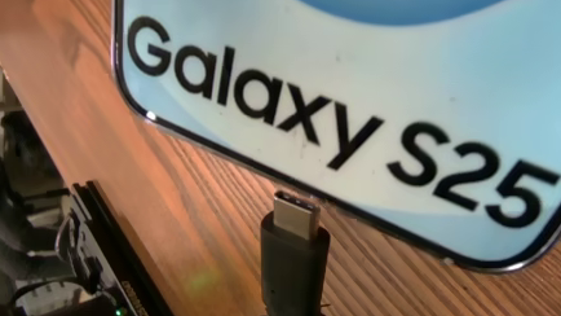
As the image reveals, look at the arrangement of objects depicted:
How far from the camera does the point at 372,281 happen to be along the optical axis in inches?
7.56

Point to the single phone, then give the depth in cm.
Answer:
(398, 67), 5.1 cm

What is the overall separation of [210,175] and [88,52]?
195mm

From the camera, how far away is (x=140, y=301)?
1.113 ft

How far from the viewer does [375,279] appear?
0.624 ft

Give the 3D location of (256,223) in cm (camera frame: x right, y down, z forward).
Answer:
(-1.4, 3.9, 24.6)

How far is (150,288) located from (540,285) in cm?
30.1

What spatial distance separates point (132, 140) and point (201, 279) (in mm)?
127

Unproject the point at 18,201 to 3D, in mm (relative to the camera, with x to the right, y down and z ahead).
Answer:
(-1336, 223, 2154)

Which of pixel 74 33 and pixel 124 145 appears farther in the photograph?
pixel 74 33

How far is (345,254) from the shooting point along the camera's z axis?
0.20 m

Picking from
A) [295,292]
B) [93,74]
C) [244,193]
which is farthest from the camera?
[93,74]

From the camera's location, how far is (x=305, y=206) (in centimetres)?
7.9

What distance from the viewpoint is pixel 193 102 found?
0.07 metres

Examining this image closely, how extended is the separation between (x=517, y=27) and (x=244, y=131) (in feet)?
0.12

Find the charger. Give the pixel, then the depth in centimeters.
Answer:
[295,254], 8.2 centimeters

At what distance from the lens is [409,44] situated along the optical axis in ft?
0.16

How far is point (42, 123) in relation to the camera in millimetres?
509

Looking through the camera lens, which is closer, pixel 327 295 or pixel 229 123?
pixel 229 123
